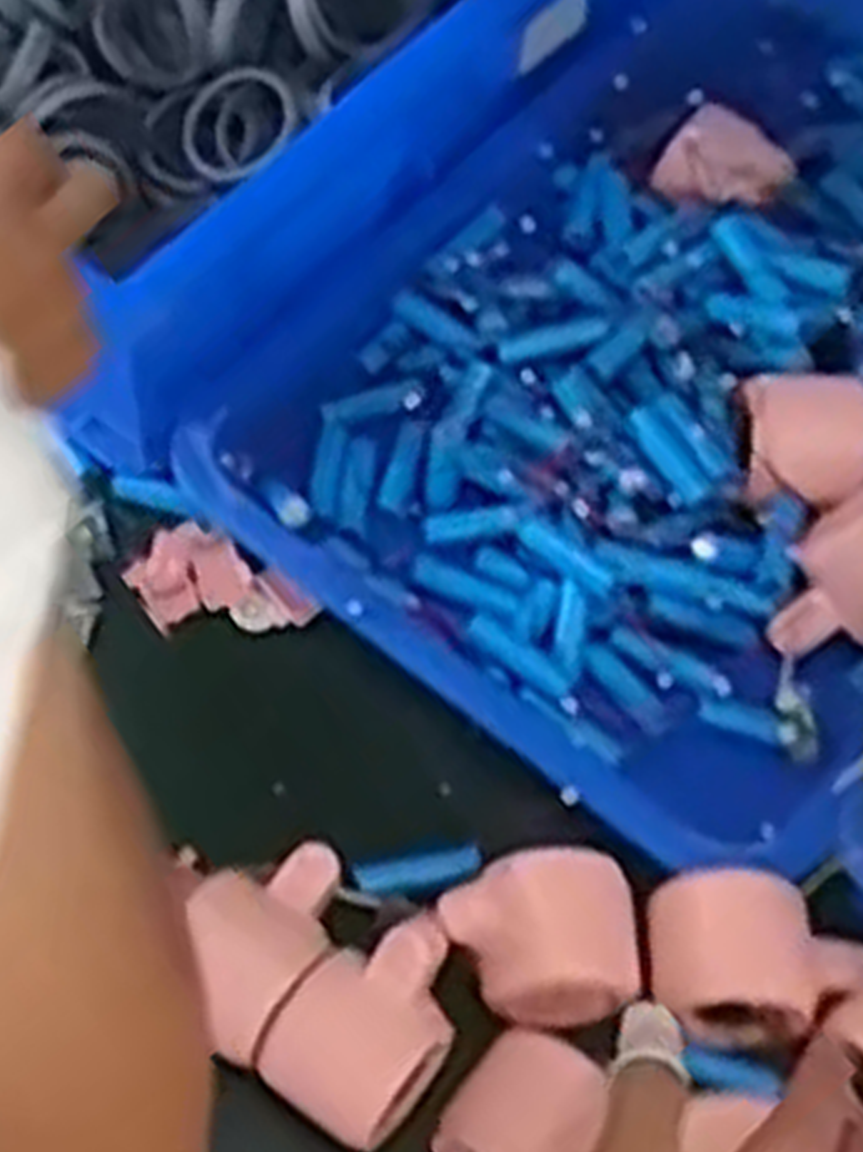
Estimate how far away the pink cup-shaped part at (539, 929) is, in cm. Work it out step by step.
Opposite edges: (436, 917), (636, 917)
Physical size: about 7.4 cm
Size in the image = 636 - 436 = 200 px
Focal length: about 1820 px
Depth = focal length * physical size / size in the image = 1820 * 7.4 / 200 = 67.3 cm
